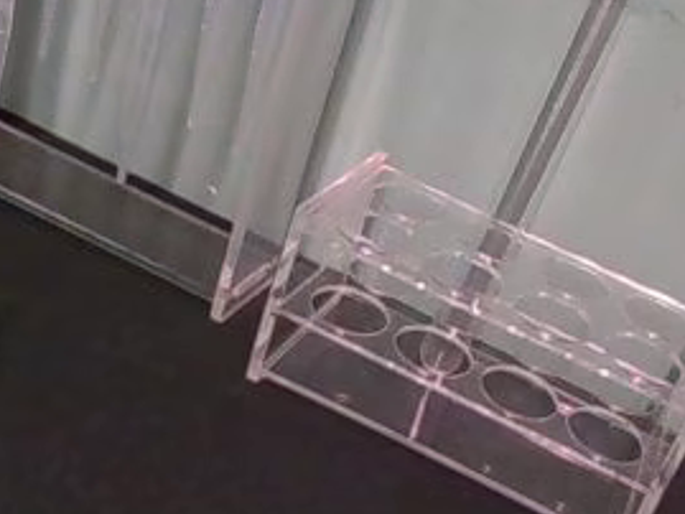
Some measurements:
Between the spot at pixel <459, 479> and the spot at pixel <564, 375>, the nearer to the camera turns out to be the spot at pixel <459, 479>.
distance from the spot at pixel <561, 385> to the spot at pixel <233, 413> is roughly 14.2 cm
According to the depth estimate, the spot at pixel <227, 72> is 45.4 cm from the camera.
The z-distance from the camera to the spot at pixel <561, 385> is 41.9 cm.
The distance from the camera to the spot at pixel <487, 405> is 39.7 cm.
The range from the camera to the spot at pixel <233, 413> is 36.3 cm.
